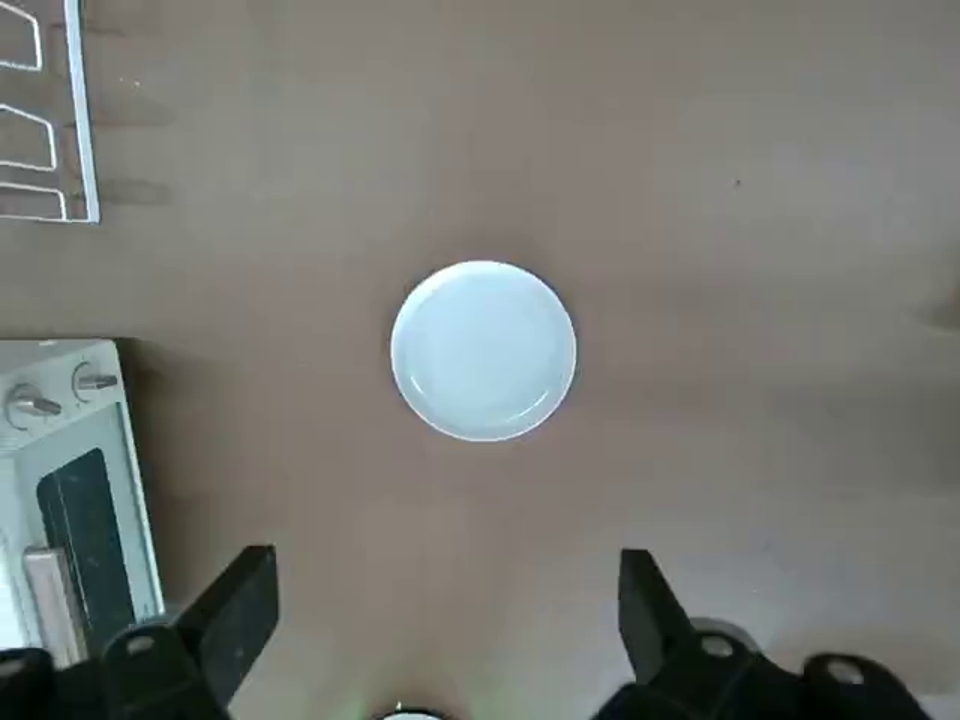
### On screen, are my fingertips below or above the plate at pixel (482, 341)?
below

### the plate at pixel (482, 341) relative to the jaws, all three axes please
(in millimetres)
0 millimetres right, then 22 millimetres up, then 442 millimetres forward

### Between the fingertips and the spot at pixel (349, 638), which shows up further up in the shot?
the fingertips

